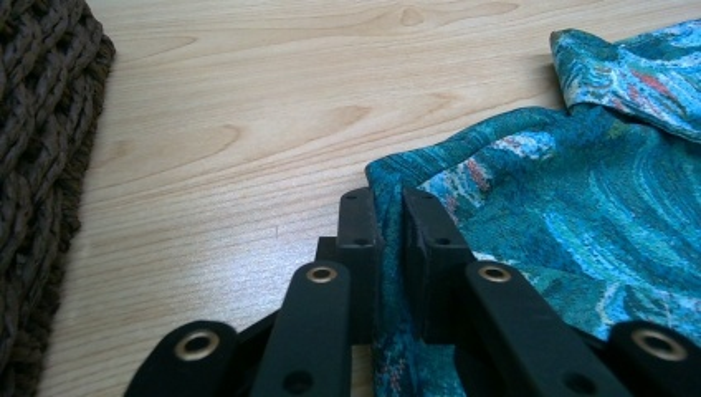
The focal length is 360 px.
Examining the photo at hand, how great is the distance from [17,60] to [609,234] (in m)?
0.172

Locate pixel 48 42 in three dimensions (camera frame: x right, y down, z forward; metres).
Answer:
(-0.098, -0.051, 0.116)

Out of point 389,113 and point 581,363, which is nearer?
point 581,363

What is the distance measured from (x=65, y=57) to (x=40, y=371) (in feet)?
0.327

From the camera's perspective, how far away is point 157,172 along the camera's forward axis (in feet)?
0.414

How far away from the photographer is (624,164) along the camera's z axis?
11.2 cm

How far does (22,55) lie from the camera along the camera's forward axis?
0.336 feet

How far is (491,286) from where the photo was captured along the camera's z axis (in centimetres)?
6.6

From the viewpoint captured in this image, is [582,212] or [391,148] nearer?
[582,212]

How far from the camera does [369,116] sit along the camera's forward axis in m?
0.142

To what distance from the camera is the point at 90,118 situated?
0.127 meters

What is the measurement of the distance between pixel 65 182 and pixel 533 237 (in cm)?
13.9

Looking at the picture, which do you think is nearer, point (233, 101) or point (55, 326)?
point (55, 326)

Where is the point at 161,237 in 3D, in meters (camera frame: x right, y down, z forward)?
(-0.060, 0.012, 0.113)

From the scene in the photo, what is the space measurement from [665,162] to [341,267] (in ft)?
0.366

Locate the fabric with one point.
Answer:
(389, 248)

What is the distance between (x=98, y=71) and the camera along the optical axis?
140mm

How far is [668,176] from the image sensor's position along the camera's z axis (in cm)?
10.9
